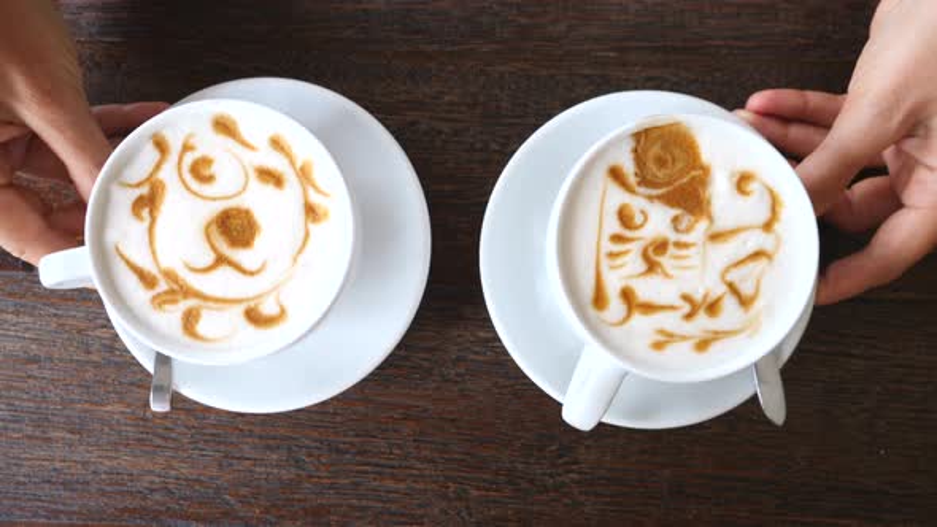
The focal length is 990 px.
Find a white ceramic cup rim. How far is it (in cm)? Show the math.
Position in the image: (566, 294)
Endpoints: (588, 151), (753, 361)
Size in pixels = √((753 − 588)² + (361 − 151)²) = 267 px
True size ≈ 10.9 cm
Distance = focal length × true size / size in pixels = 990 × 10.9 / 267 = 40.4 cm
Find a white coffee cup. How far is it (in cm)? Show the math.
Position in the image: (616, 362)
Endpoints: (562, 416), (788, 165)
Size in pixels = √((788 − 562)² + (416 − 165)²) = 338 px
True size ≈ 13.8 cm
Distance = focal length × true size / size in pixels = 990 × 13.8 / 338 = 40.4 cm
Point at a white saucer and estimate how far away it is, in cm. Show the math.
Position in the image: (531, 283)
Endpoints: (537, 130), (636, 426)
Size in pixels = √((636 − 537)² + (426 − 130)²) = 312 px
True size ≈ 14.2 cm
Distance = focal length × true size / size in pixels = 990 × 14.2 / 312 = 45.1 cm
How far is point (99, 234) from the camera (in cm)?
41.6
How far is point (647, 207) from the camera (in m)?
0.41
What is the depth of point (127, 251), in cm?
41.8
